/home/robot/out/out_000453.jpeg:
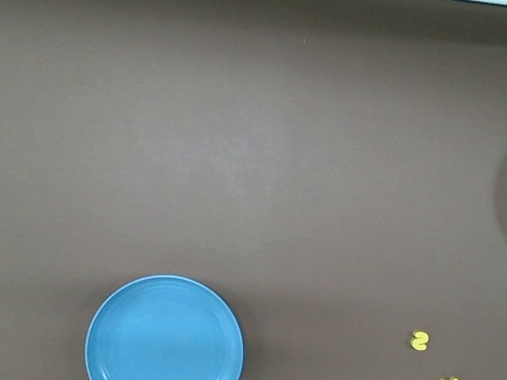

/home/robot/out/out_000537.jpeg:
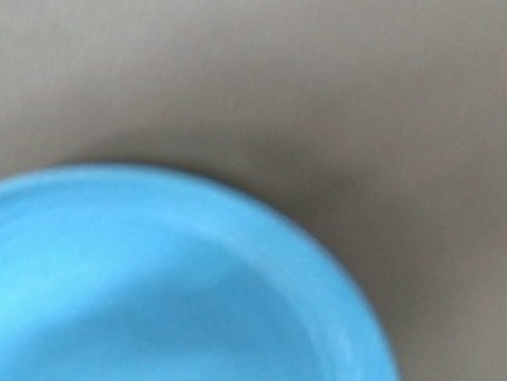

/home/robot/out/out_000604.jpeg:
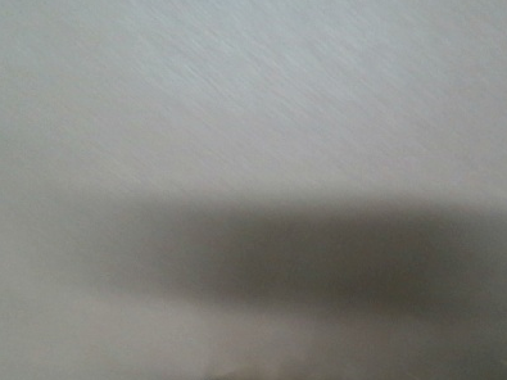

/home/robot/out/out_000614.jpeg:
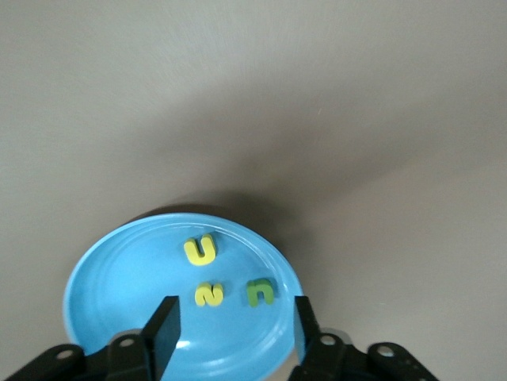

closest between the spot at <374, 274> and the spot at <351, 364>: the spot at <351, 364>
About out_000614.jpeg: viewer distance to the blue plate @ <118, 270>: 26.4 centimeters
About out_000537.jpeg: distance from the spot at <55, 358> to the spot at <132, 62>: 10.6 centimeters
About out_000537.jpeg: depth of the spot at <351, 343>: 23.2 centimeters
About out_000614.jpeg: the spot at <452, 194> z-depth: 26.8 centimeters
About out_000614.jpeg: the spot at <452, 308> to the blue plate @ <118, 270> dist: 32.9 centimeters
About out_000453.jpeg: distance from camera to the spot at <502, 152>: 62.1 centimeters
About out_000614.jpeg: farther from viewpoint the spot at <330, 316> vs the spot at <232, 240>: the spot at <330, 316>
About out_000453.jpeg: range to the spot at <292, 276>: 58.8 centimeters
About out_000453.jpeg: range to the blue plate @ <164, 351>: 56.3 centimeters
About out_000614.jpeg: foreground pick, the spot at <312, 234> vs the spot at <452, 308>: the spot at <312, 234>
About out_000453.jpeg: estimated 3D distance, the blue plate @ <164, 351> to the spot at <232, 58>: 38.9 centimeters
